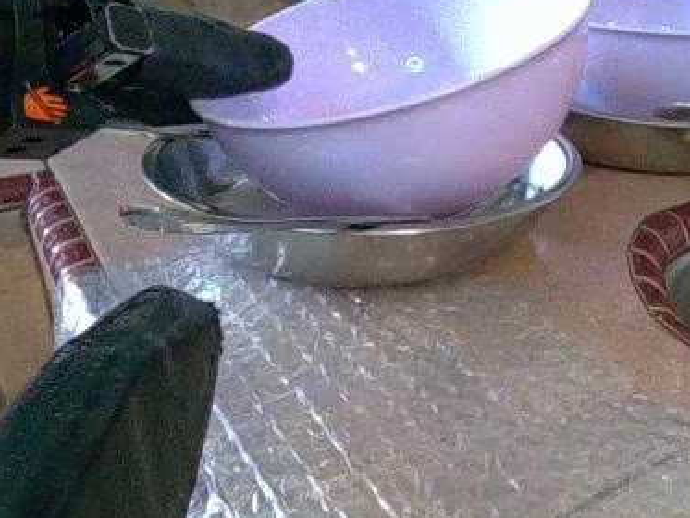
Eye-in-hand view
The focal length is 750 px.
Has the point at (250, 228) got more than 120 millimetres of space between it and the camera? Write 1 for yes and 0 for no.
1

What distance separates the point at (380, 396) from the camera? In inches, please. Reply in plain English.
The point at (380, 396) sits 8 inches from the camera.

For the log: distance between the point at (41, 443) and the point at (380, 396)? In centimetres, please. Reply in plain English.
The segment joining the point at (41, 443) and the point at (380, 396) has a length of 14 centimetres.

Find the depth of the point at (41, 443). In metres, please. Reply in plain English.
The camera is separated from the point at (41, 443) by 0.06 metres.

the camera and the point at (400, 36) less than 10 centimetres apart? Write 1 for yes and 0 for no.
0

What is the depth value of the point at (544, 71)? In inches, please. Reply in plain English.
The camera is separated from the point at (544, 71) by 9 inches.

